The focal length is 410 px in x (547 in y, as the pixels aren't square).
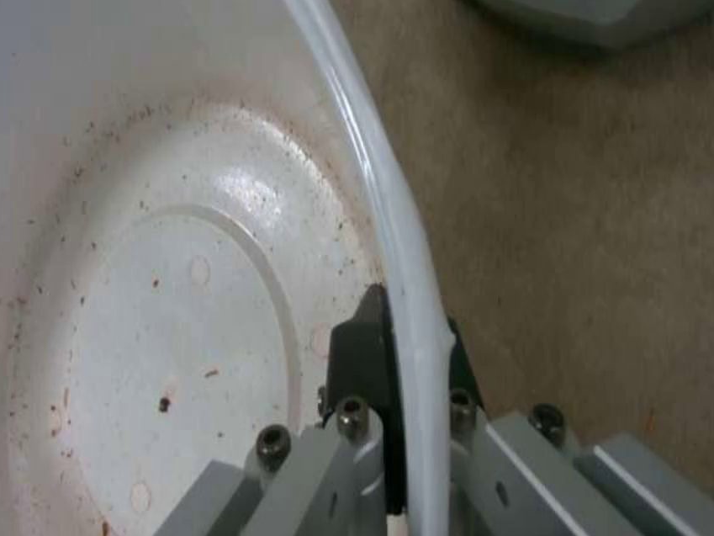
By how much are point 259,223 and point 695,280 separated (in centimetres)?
63.2

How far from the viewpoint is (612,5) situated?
0.474 m

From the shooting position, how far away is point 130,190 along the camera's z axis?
20.8cm

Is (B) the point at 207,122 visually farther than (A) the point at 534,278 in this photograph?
No

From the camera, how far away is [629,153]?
1.937 ft

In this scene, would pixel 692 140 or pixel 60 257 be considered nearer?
pixel 60 257

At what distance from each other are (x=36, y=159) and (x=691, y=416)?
756 millimetres

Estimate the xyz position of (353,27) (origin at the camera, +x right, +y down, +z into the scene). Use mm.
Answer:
(-6, -321, 741)

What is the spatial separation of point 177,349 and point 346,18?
2.168 feet

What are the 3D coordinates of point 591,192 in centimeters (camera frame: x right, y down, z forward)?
(34.6, -8.3, 61.1)

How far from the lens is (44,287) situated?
0.689 ft

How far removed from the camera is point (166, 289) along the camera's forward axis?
0.202 meters

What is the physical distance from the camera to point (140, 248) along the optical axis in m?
0.206

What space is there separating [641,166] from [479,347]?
303 mm

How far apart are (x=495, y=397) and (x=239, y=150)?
1.963 ft

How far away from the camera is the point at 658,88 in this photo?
0.574 m

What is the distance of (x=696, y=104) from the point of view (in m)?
0.559

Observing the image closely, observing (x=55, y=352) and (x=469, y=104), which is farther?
(x=469, y=104)

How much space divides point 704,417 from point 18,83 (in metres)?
0.775

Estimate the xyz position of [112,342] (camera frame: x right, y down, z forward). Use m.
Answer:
(-0.123, 0.028, 0.205)

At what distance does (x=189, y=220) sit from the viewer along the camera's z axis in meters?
0.202
